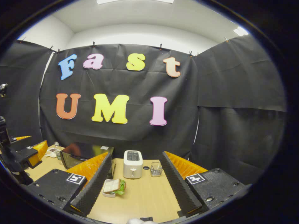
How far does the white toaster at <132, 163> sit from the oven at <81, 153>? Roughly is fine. about 33 cm
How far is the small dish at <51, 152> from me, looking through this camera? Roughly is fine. about 53 cm
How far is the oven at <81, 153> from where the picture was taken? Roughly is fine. about 47 cm
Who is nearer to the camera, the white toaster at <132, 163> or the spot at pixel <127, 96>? the white toaster at <132, 163>
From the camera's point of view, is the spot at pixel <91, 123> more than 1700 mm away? no
